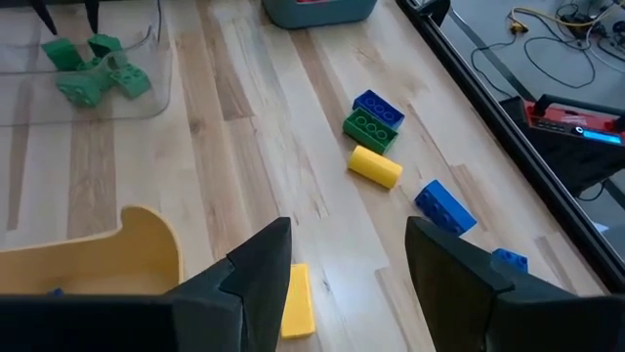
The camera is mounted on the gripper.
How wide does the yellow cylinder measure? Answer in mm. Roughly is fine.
32
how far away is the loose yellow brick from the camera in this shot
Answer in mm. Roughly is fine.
280
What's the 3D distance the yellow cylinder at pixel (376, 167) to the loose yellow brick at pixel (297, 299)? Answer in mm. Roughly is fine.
173
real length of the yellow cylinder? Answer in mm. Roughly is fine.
64
